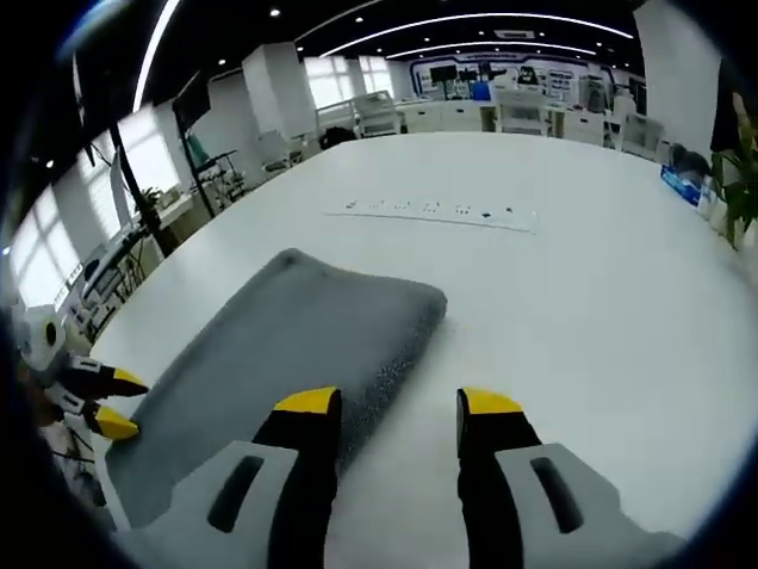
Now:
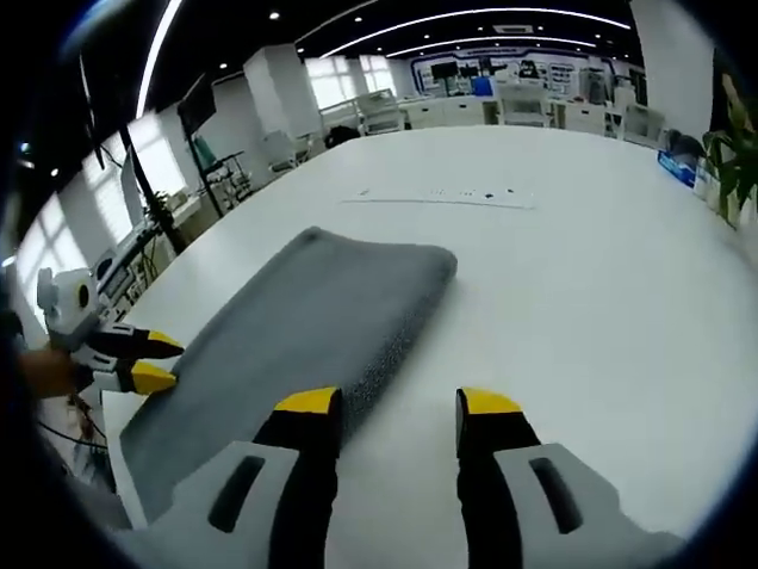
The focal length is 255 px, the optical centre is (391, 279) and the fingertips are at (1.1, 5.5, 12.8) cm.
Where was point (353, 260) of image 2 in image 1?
[334, 290]
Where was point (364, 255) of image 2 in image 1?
[345, 286]
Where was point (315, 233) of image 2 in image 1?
[293, 256]
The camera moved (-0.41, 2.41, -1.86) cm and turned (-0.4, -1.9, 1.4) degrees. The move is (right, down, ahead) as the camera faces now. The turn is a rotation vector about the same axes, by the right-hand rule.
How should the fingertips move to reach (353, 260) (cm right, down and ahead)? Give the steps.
Match in image 1: (334, 290)
Lens distortion: small
Without the rotation = (334, 290) rotated by (0.4, 1.9, -1.4) degrees = (343, 289)
Shift in y = 289 - 260 = 29 px
Pixels from centre = 289 - 279 = 10 px
Depth = (focal length * move down - pixels from centre * move ahead) / shift = (255 * 2.41 - 10 * (-1.86)) / 29 = (614.55 - (-18.6)) / 29 = 633.15 / 29 = 21.8 cm
Right of the camera = (x - centre x) * depth / focal length = (353 - 391) * 21.8 / 255 = -3.2 cm
Down from the camera = (y - centre y) * depth / focal length = (260 - 279) * 21.8 / 255 = -1.6 cm
From the fingertips = (right, down, depth) - fingertips = (-3.2, -1.6, 21.8) - (1.1, 5.5, 12.8) = (-4.3, -7.1, 9.0) cm
Would the fingertips close on that exact spot? no
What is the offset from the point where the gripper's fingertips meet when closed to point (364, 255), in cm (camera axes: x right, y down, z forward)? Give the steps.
Match in image 1: (345, 286)
Lens distortion: small
Without the rotation = (345, 286) rotated by (0.4, 1.9, -1.4) degrees = (354, 285)
Shift in y = 285 - 255 = 30 px
Pixels from centre = 285 - 279 = 6 px
Depth = (focal length * move down - pixels from centre * move ahead) / shift = (255 * 2.41 - 6 * (-1.86)) / 30 = (614.55 - (-11.16)) / 30 = 625.71 / 30 = 20.9 cm
Right of the camera = (x - centre x) * depth / focal length = (364 - 391) * 20.9 / 255 = -2.2 cm
Down from the camera = (y - centre y) * depth / focal length = (255 - 279) * 20.9 / 255 = -2.0 cm
From the fingertips = (right, down, depth) - fingertips = (-2.2, -2.0, 20.9) - (1.1, 5.5, 12.8) = (-3.3, -7.5, 8.1) cm
Would the fingertips close on that exact spot? no
